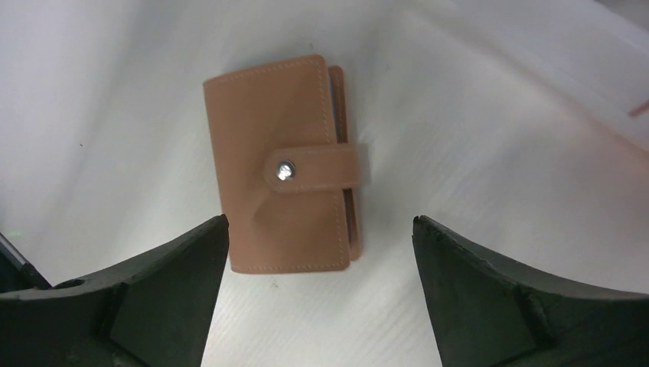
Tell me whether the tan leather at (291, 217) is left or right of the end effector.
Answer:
left
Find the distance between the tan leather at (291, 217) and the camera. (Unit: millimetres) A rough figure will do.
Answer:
166 millimeters
